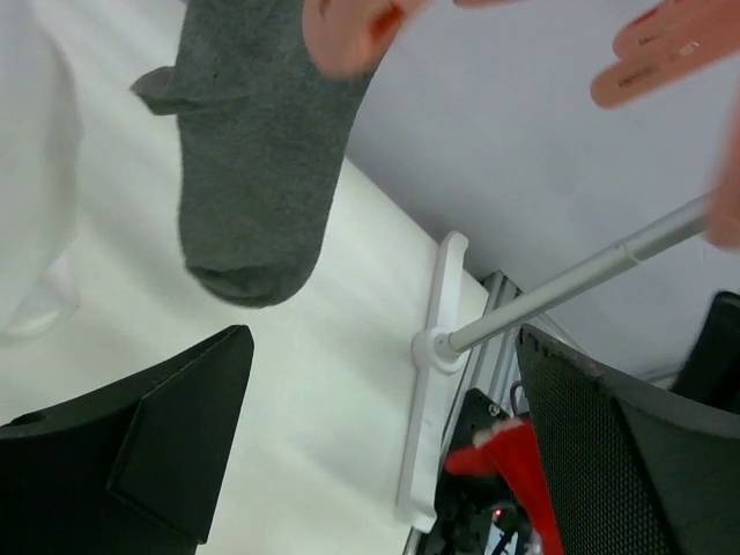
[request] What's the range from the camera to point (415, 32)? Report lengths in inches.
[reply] 20.2 inches
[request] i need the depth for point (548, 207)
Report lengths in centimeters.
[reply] 58.6 centimeters
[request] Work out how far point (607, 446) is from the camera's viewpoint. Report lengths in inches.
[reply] 3.5 inches
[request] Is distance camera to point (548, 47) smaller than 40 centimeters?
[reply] Nope
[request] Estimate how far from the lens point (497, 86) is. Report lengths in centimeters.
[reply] 51.5 centimeters
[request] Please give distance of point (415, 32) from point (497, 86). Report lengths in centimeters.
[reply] 11.2 centimeters
